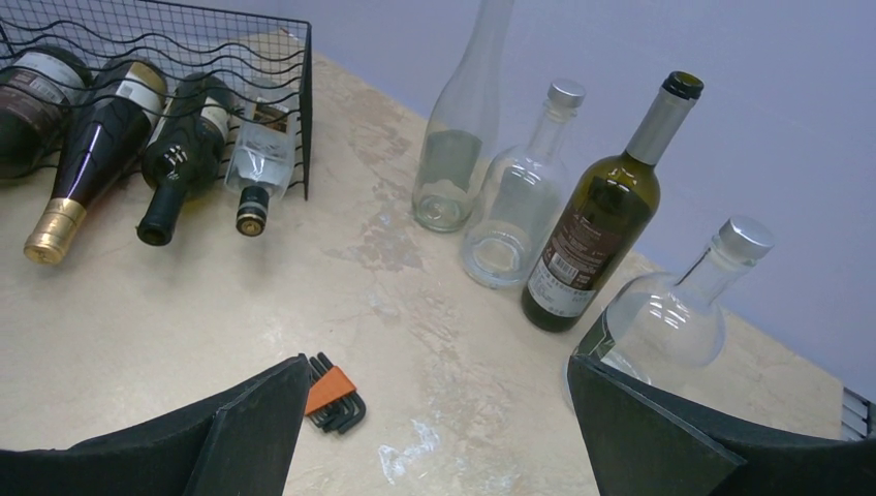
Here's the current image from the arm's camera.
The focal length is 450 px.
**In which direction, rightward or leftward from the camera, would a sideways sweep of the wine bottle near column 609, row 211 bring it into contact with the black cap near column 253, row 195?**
Leftward.

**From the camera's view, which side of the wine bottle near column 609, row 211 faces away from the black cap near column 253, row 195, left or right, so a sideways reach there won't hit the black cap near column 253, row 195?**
Right.

